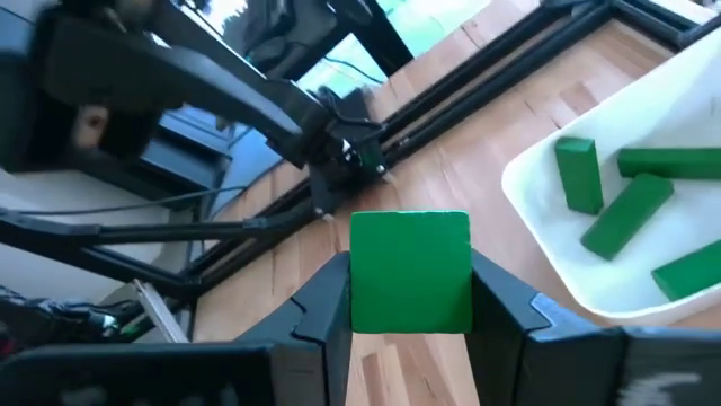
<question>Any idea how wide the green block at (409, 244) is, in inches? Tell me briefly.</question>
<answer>The estimated width of the green block at (409, 244) is 1.2 inches.</answer>
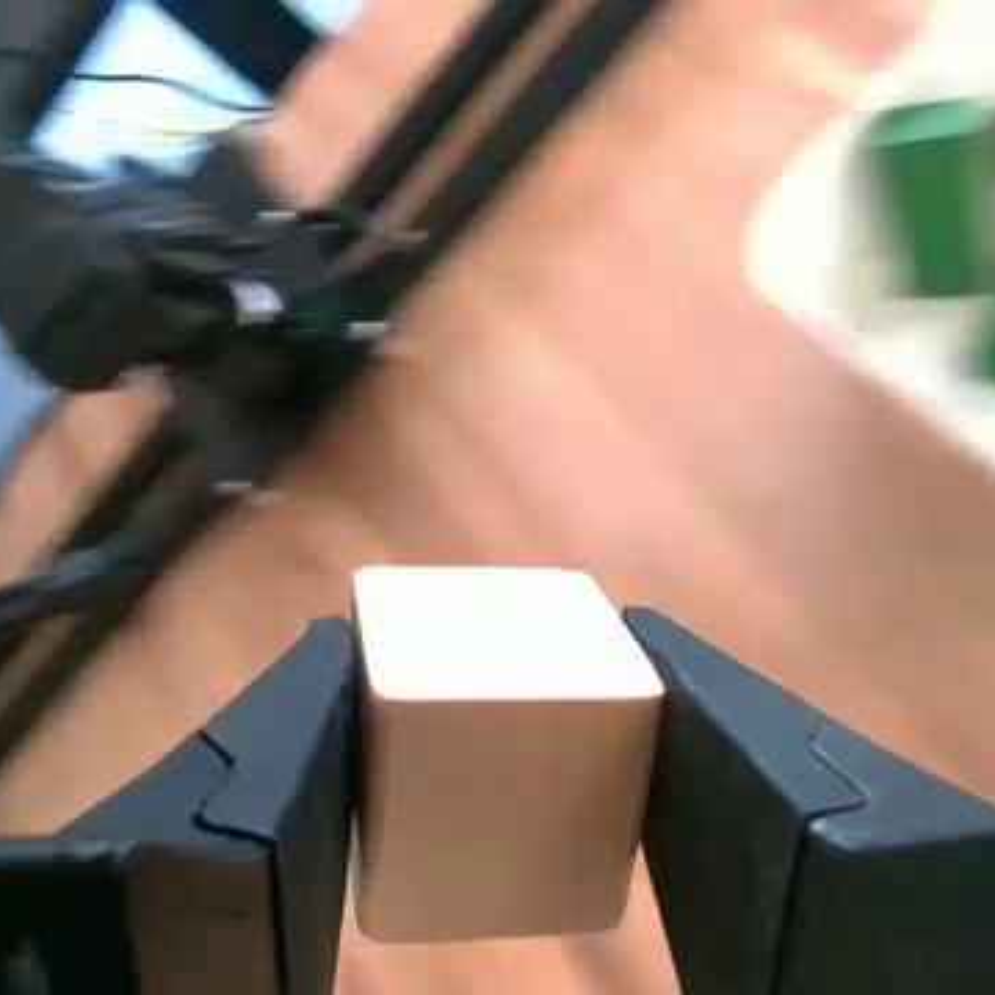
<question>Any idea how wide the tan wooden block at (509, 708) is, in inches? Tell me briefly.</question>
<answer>The estimated width of the tan wooden block at (509, 708) is 1.1 inches.</answer>
